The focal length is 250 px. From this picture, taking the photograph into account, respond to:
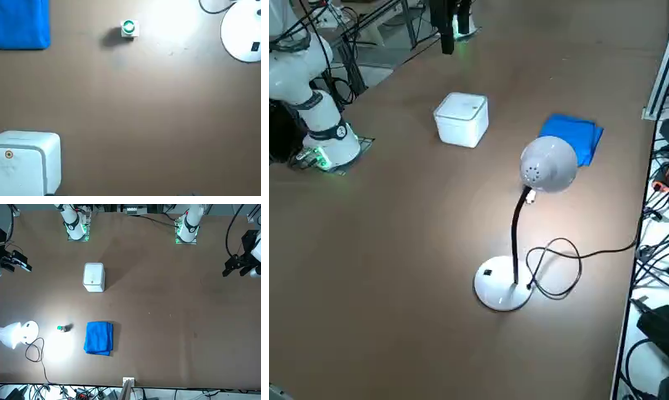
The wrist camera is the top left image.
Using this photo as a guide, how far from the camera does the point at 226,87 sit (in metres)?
0.582

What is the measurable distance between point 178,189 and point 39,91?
423 millimetres

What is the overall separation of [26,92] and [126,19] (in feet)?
0.956

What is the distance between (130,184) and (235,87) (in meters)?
0.355

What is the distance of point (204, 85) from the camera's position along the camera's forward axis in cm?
58.4

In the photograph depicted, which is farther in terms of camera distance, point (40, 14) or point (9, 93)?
point (9, 93)

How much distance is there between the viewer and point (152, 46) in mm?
577

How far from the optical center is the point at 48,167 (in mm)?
532

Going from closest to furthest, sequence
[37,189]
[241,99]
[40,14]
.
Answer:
[37,189] < [40,14] < [241,99]

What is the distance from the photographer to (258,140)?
597mm

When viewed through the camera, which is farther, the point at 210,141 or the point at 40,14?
the point at 210,141

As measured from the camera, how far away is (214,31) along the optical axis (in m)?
0.565

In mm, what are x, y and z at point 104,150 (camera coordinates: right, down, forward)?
(-64, 132, 618)

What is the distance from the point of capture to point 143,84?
59.0cm

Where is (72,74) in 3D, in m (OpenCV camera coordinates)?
(-0.134, -0.054, 0.593)

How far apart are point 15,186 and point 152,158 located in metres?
0.313

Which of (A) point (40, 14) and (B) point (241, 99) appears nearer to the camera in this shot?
(A) point (40, 14)

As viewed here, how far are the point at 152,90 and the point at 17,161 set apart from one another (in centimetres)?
32.8

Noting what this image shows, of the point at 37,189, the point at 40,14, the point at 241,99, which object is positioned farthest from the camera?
the point at 241,99

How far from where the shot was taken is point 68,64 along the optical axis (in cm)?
59.0

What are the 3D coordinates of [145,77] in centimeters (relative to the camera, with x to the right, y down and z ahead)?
(3.5, -4.8, 58.7)

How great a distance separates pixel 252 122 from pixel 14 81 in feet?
1.895

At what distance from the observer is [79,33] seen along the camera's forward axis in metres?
0.579
